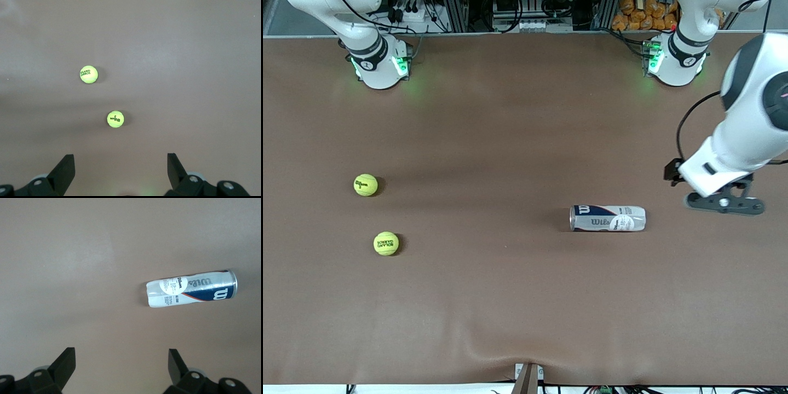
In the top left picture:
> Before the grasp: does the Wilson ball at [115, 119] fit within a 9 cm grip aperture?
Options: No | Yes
Yes
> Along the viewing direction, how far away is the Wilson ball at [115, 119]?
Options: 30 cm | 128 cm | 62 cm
62 cm
